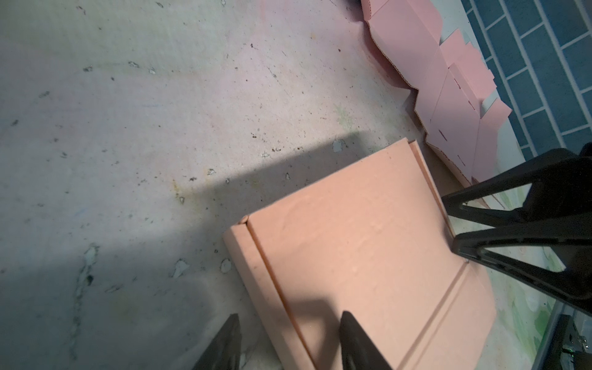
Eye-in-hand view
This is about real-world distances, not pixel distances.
Question: How much distance lies between point (82, 62) and point (360, 125), point to point?
Answer: 20.5 cm

Question: I wonder if point (360, 125) is further away from the camera than point (443, 137). Reply YES or NO.
Answer: NO

Question: what depth is point (248, 112) at
Answer: 15.0 cm

Question: how far away is point (374, 57) from the camera in this shot
Answer: 24.6 cm

Question: How far back is point (425, 12) relative to point (82, 62), as seen by the camera?
Answer: 20.9 cm

Question: Is it more than 20 cm from the camera to point (114, 71)? Reply YES or NO.
Answer: NO

